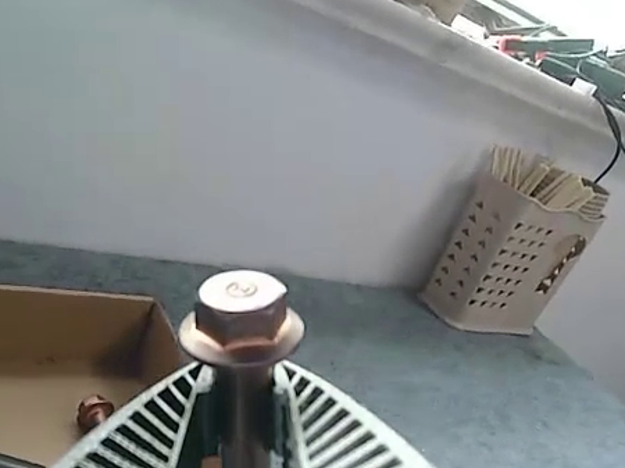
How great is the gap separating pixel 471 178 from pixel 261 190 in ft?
0.780

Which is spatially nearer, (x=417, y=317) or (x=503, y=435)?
(x=503, y=435)

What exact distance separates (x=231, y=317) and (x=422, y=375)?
0.474m

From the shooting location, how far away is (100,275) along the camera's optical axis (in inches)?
19.03

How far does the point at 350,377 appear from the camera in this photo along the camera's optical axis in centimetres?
50.1

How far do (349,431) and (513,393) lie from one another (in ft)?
1.769

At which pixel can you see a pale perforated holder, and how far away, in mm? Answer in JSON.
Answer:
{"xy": [511, 246], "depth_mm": 639}

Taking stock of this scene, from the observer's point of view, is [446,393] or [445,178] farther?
[445,178]

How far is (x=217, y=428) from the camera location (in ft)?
0.387

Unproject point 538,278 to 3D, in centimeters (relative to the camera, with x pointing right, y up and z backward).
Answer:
(24.0, -4.8, -68.9)

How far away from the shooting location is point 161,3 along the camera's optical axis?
437 mm

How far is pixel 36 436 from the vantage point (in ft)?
1.024

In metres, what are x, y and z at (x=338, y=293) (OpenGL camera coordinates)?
(0.026, -0.061, -0.639)

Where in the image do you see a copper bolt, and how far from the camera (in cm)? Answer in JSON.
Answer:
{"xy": [243, 399], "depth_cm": 11.4}

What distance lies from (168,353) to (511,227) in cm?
39.0

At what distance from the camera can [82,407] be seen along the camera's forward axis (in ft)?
1.064

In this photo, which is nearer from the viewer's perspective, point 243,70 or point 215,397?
point 215,397

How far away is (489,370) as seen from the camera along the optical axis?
24.47 inches

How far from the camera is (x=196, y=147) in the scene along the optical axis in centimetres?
50.6
